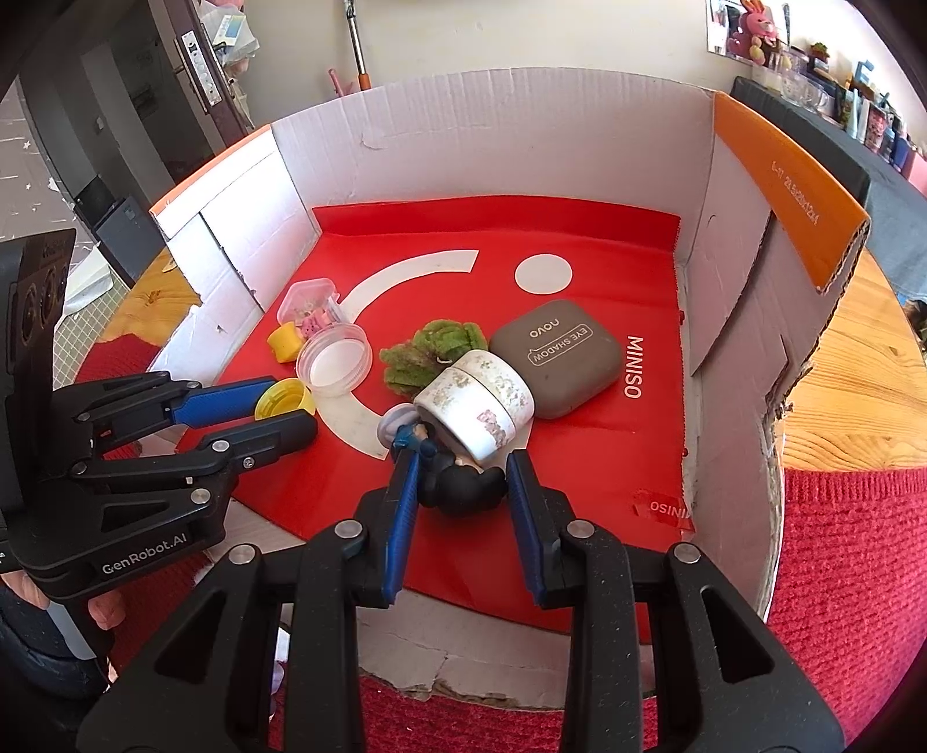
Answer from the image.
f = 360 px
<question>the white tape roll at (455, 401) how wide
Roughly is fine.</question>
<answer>19 mm</answer>
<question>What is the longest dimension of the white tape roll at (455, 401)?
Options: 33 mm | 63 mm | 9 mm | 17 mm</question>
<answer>33 mm</answer>
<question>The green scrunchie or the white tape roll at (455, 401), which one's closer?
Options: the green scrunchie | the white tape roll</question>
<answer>the white tape roll</answer>
